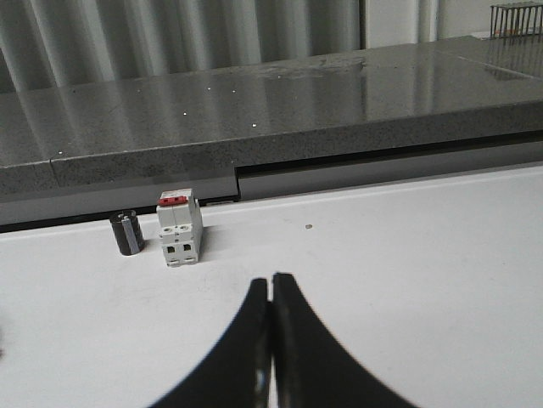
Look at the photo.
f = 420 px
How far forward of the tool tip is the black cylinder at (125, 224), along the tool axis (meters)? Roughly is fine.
0.33
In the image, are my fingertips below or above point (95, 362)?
above
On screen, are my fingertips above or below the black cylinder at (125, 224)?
below
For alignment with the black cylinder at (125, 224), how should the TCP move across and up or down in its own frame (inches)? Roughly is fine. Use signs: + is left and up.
[7, -5]
